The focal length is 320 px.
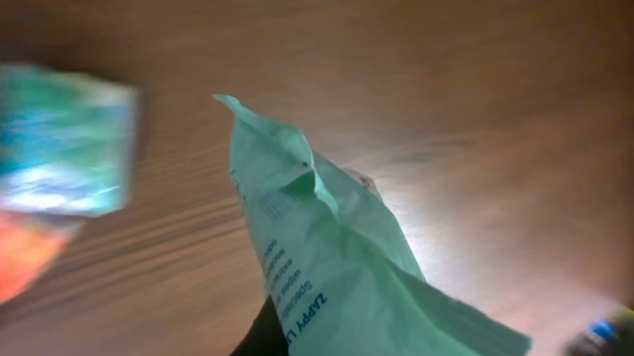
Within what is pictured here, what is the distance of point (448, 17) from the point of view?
270 mm

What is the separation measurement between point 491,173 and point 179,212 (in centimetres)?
30.2

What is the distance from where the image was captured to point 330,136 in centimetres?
25.5

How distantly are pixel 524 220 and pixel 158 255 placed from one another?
386 millimetres

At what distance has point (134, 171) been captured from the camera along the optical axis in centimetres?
20.8

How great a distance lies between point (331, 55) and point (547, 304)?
1.478 feet

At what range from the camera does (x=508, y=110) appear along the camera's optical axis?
0.32 m

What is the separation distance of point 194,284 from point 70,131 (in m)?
0.14

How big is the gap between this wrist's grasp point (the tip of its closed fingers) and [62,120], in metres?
0.16

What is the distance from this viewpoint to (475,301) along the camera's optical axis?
375mm

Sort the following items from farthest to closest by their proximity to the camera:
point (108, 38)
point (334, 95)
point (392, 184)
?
1. point (392, 184)
2. point (334, 95)
3. point (108, 38)

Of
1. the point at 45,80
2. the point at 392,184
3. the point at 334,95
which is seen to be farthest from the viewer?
the point at 392,184

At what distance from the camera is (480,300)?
0.38m

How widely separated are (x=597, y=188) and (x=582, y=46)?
0.19 metres

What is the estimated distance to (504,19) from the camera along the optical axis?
0.29 meters

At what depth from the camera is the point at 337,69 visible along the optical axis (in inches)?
9.61

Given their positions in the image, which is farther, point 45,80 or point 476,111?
point 476,111

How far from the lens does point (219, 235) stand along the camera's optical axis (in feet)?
0.79

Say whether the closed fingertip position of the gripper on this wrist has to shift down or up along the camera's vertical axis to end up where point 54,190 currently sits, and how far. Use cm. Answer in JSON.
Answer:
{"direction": "up", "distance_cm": 2.8}

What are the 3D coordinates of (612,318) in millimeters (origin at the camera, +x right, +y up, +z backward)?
(486, -231, -520)

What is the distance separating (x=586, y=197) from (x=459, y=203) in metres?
0.22

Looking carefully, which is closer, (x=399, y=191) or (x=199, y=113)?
(x=199, y=113)

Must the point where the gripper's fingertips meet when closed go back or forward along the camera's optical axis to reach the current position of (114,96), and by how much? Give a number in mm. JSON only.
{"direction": "forward", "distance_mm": 76}

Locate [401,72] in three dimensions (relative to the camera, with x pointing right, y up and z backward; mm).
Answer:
(72, 87, -266)

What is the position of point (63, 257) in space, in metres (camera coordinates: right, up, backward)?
(-0.161, -0.052, -0.205)

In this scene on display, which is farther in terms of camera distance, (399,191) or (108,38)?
(399,191)

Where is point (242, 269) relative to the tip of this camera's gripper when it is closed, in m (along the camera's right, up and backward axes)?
(-0.057, -0.038, -0.159)
